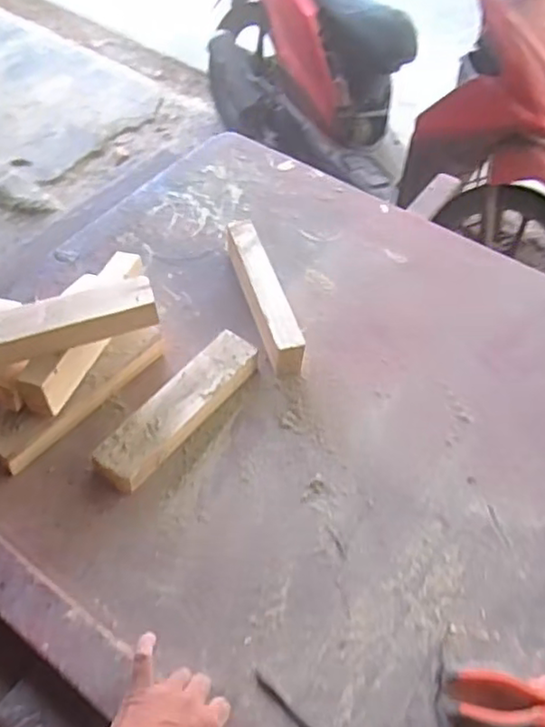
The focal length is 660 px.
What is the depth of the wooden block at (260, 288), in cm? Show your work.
Edges: (237, 220), (297, 375)
Actual size ≈ 23.4 cm
Size in the image = √((297 - 237)² + (375 - 220)²) = 166 px
Distance from the camera = focal length × actual size / size in the image = 660 × 23.4 / 166 = 93.0 cm
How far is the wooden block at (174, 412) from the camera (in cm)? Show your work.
Edges: (107, 479), (248, 342)
Actual size ≈ 24.4 cm
Size in the image = √((248 - 107)² + (479 - 342)²) = 197 px
Distance from the camera = focal length × actual size / size in the image = 660 × 24.4 / 197 = 81.7 cm
